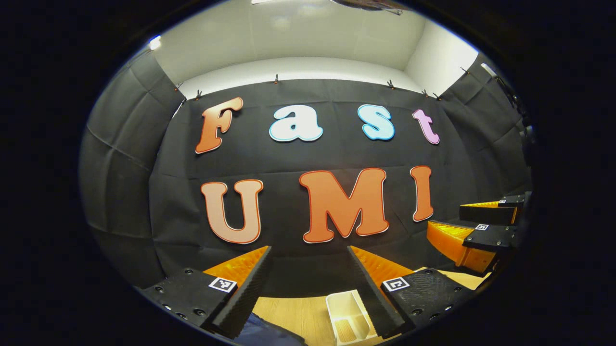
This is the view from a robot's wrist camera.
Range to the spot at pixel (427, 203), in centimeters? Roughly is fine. 55 centimeters
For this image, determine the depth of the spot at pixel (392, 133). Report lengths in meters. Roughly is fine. 0.64 meters
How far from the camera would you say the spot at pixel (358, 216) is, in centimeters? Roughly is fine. 54 centimeters
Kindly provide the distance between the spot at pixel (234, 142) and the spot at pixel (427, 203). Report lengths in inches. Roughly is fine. 38 inches
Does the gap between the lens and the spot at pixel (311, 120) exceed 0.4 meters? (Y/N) Y
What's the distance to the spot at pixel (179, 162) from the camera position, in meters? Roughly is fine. 0.60 meters
